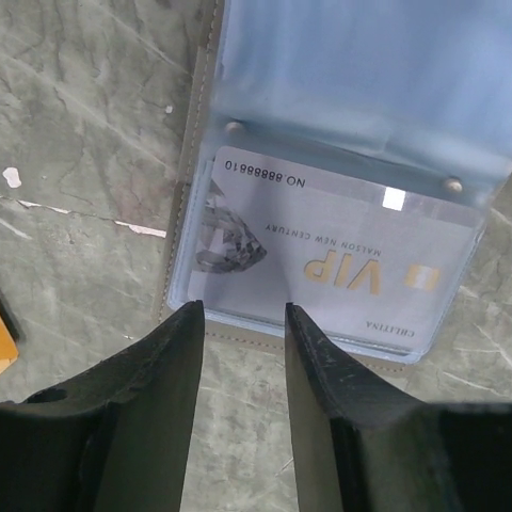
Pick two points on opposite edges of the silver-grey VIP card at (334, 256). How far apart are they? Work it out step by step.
Actual size ≈ 8.8 cm
Opposite edges: (200, 223), (456, 287)
Size in pixels = √((456 − 200)² + (287 − 223)²) = 264 px
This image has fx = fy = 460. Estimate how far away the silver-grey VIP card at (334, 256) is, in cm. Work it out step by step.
Depth = focal length × actual size ÷ size in pixels = 460 × 8.8 ÷ 264 = 15.3 cm
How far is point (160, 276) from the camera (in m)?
0.17
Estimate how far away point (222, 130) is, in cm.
14.1
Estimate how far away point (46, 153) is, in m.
0.15
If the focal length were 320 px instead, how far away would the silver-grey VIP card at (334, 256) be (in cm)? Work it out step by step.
Depth = focal length × actual size ÷ size in pixels = 320 × 8.8 ÷ 264 = 10.7 cm
